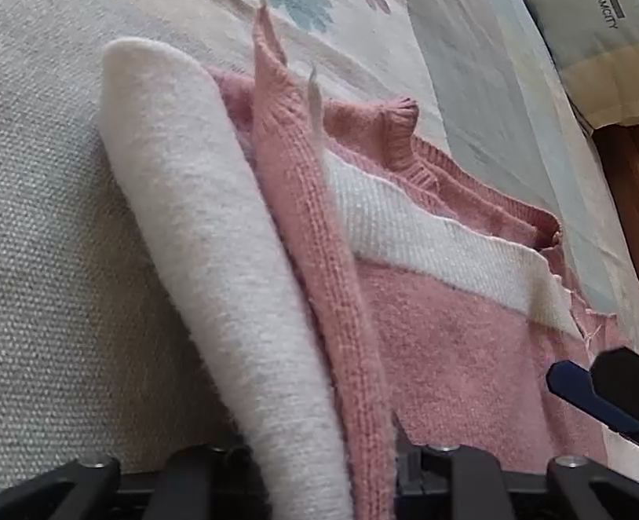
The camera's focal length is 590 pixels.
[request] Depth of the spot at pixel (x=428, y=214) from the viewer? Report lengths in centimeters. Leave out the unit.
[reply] 23.6
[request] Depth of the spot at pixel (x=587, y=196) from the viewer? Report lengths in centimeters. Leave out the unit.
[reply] 72.2
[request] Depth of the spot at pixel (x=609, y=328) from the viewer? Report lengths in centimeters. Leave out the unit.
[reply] 45.6
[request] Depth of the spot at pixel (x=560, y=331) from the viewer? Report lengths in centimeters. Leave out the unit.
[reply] 32.3
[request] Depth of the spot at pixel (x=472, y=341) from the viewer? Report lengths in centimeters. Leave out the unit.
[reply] 22.4
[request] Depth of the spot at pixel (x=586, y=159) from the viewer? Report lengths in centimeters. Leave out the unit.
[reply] 82.1
